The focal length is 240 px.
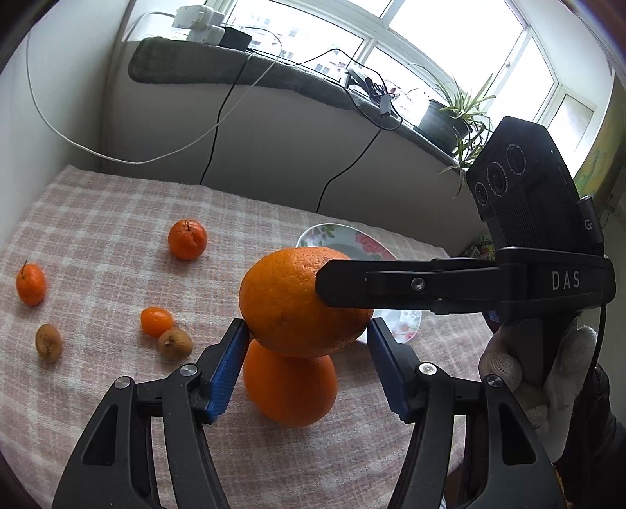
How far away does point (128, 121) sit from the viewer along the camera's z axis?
0.295 meters

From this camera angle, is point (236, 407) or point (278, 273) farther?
point (236, 407)

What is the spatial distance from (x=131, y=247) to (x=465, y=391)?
11.10 inches

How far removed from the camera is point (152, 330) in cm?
15.4

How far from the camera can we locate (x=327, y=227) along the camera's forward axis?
0.313 meters

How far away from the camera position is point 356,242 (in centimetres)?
33.4

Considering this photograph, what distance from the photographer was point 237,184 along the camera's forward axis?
439 mm

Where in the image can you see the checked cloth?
(97, 234)

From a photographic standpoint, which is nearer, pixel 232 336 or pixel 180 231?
pixel 232 336

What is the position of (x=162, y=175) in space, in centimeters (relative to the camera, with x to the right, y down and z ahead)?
(-28.5, -16.5, 38.6)

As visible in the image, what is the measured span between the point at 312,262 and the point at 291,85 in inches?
14.59

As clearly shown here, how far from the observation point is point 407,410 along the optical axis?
0.199 feet

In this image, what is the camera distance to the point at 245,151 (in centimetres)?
39.6

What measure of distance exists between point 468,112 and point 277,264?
28.20 inches

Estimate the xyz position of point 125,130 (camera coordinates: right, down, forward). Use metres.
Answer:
(-0.344, -0.243, 0.305)

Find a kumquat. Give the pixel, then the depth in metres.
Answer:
(155,320), 0.156 metres

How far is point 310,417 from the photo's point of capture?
5.23 inches

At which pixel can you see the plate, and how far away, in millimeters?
(339, 234), 324 millimeters

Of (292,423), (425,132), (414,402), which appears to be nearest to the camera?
(414,402)

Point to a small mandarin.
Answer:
(31,284)

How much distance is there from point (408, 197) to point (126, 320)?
617mm
